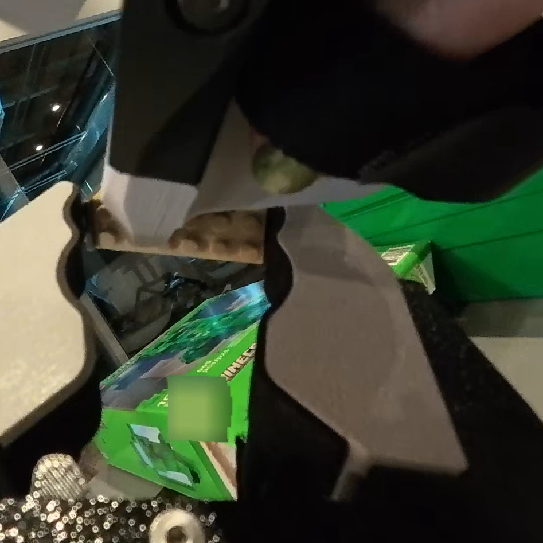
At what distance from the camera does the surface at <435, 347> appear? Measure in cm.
roughly 8.7 centimeters
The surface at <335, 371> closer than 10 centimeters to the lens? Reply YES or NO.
YES
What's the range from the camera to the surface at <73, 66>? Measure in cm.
roughly 422.8 centimeters
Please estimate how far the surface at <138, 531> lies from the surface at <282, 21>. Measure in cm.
roughly 6.0 centimeters
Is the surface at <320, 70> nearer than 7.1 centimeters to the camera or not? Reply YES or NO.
YES
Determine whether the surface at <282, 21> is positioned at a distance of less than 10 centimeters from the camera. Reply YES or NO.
YES
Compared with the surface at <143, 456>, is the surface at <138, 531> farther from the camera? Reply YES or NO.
NO
